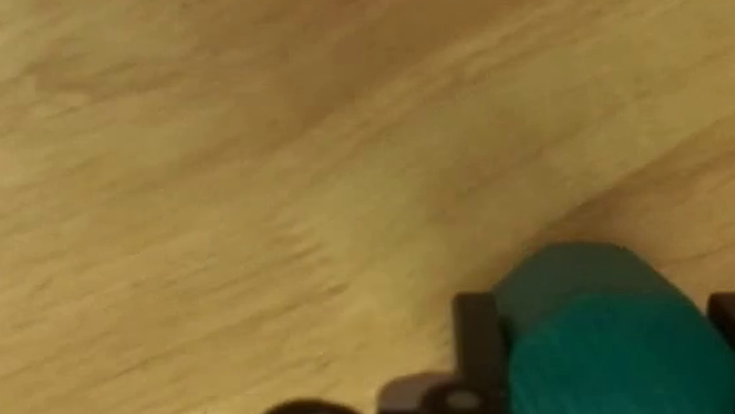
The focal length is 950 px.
Q: The green many-sided block at (627, 401) or the spot at pixel (621, 224), which one's closer? Answer in a sentence.
A: It's the green many-sided block at (627, 401).
Q: How far does the spot at pixel (621, 224) sit from the green many-sided block at (627, 401)? Tell me briefly.
A: ~5 cm
Q: Looking at this photo, what's the depth of the spot at pixel (226, 35)? Tell me briefly.
A: Estimated at 18 cm.
